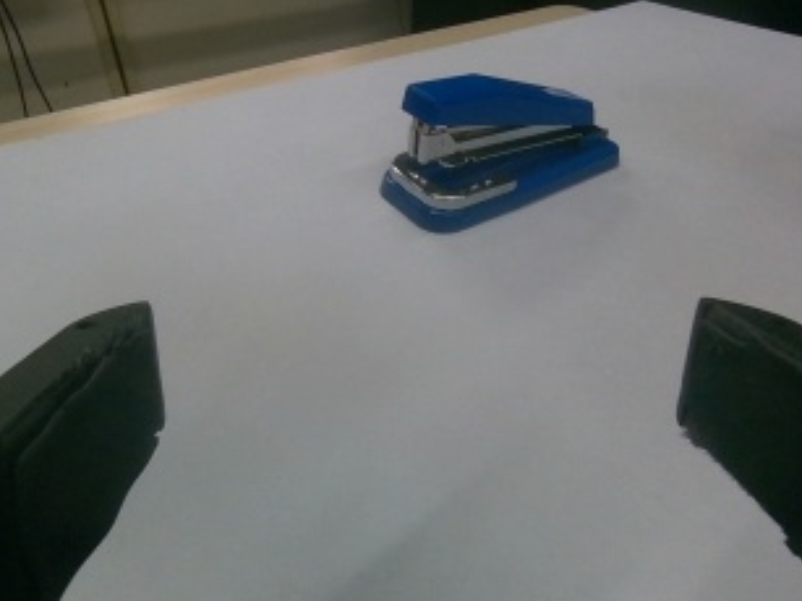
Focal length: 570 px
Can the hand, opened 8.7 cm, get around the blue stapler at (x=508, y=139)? yes
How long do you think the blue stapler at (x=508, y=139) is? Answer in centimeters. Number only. 11.4
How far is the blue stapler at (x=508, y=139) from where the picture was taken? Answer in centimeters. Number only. 28.8
